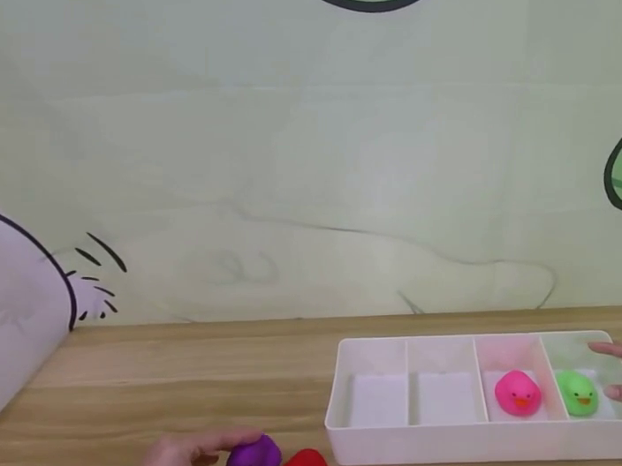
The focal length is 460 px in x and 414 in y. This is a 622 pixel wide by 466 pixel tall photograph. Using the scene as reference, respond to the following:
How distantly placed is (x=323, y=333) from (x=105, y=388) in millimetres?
256

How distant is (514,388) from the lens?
43.5 centimetres

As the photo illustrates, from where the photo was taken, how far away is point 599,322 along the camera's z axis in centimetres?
53.1

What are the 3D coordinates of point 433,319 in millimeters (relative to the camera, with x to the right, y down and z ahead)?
(165, 132, 607)

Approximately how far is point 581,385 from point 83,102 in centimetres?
57.1

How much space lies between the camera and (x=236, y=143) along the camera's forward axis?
48.9 centimetres

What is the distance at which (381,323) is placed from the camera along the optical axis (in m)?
0.624

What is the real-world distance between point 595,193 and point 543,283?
6.14 inches

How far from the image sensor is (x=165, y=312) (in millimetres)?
682

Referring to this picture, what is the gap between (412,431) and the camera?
423mm

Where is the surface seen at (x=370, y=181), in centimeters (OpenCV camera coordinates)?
(6.4, -6.2, 48.8)

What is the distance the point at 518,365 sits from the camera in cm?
47.3

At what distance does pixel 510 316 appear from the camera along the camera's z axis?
1.914ft

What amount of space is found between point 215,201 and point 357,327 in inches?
10.32

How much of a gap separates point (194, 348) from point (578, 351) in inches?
18.54

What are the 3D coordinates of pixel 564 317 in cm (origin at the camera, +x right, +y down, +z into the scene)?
(33.1, 12.6, 55.4)

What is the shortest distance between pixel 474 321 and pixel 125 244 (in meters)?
0.445

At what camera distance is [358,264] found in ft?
1.876
